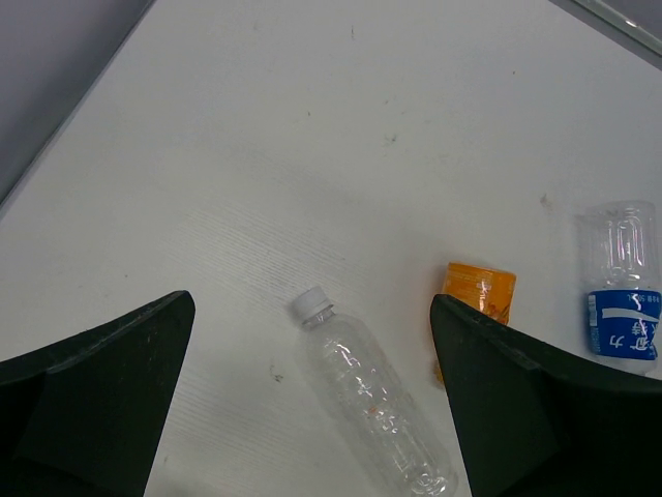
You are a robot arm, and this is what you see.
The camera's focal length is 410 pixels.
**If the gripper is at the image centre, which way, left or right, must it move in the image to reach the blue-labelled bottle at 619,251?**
right

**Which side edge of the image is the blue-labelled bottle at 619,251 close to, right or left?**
right

